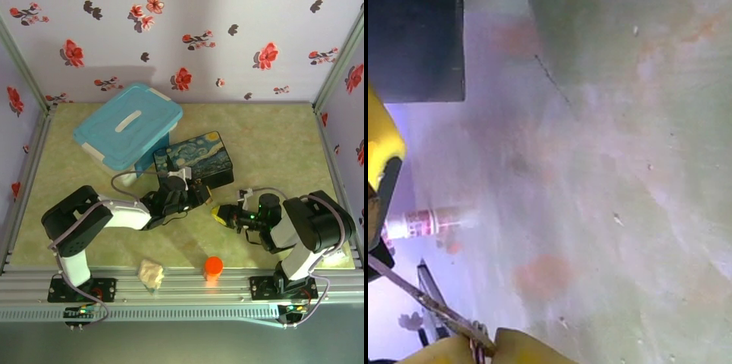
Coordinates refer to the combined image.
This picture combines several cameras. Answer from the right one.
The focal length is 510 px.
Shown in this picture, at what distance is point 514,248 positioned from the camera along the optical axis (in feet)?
0.885

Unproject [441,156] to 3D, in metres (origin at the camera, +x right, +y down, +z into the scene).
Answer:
(-0.097, -0.023, 0.450)

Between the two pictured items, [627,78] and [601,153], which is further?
[601,153]

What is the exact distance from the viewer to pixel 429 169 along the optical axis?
0.535m

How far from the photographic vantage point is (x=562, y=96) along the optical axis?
18.5cm

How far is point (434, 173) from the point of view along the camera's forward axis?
50.8 centimetres

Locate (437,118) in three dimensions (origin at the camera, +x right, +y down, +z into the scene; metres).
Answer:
(-0.101, -0.057, 0.446)

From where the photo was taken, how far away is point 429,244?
620 mm

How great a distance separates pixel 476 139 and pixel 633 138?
0.608ft

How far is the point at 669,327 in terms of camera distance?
0.143m

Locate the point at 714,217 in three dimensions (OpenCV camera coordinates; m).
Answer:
(0.035, 0.007, 0.119)

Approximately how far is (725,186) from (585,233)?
7.6 cm

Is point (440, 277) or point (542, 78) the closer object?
point (542, 78)

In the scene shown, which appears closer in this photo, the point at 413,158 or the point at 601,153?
the point at 601,153

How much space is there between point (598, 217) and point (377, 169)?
8.3cm

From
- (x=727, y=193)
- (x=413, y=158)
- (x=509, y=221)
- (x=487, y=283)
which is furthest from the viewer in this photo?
(x=413, y=158)

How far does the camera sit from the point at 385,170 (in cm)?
11.3

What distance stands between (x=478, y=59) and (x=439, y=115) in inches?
6.04

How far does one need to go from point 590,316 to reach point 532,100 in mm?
89

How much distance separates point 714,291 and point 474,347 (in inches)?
2.44

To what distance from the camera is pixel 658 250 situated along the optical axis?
14.2 cm

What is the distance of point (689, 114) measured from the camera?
0.121m

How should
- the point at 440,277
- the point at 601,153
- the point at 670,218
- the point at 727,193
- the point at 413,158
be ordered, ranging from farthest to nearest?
the point at 413,158
the point at 440,277
the point at 601,153
the point at 670,218
the point at 727,193
